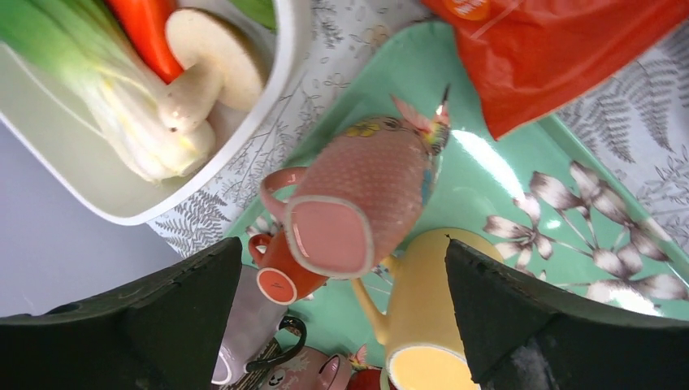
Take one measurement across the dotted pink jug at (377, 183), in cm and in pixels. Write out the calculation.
Physical size ≈ 7.2 cm
Opposite edges: (344, 132), (408, 232)
Apparent size = sqrt((408 - 344)^2 + (232 - 132)^2) = 119 px
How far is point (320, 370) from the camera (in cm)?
37.7
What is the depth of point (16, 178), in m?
0.403
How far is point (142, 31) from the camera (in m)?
0.249
